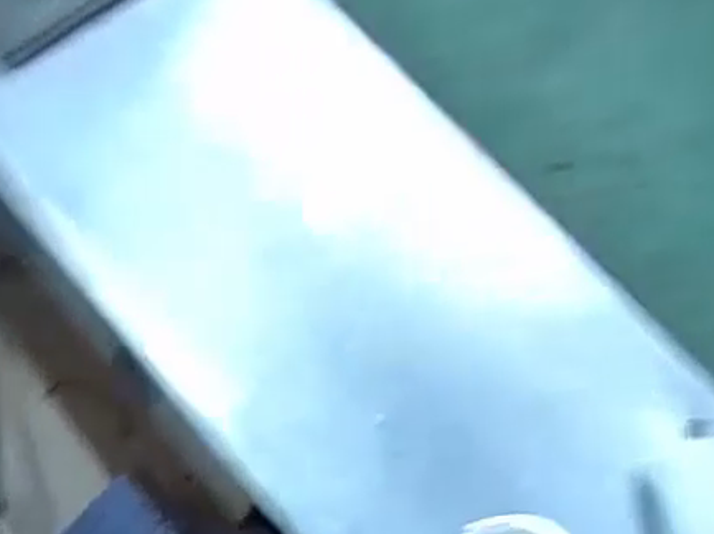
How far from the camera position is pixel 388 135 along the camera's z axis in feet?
2.09

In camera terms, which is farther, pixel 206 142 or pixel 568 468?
pixel 206 142

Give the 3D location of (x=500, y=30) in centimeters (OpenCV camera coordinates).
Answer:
(8.9, -14.8, 71.1)

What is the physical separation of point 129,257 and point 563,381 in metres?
0.24

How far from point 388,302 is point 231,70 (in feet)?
0.59

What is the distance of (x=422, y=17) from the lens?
708 millimetres

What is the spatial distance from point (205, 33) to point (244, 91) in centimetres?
5.3

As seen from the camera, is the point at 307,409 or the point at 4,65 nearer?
the point at 307,409

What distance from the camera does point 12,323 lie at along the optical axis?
1296 millimetres

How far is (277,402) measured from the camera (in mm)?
564

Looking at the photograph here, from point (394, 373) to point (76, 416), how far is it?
0.83 metres

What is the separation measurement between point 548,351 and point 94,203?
26.3cm

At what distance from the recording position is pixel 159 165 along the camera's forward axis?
621 millimetres

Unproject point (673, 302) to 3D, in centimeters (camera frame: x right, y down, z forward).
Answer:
(19.2, 2.3, 67.9)

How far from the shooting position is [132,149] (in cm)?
62.7

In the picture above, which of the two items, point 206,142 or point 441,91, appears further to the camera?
point 441,91

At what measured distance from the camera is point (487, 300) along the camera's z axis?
1.960 ft

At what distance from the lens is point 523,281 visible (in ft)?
1.98

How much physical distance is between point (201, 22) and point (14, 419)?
0.77 m

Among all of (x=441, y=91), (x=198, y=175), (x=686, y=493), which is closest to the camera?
(x=686, y=493)

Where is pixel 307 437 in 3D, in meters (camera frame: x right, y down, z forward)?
(-0.026, 0.089, 0.558)

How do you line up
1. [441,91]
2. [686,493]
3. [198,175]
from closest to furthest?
[686,493] → [198,175] → [441,91]

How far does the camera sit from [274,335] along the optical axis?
0.58 metres
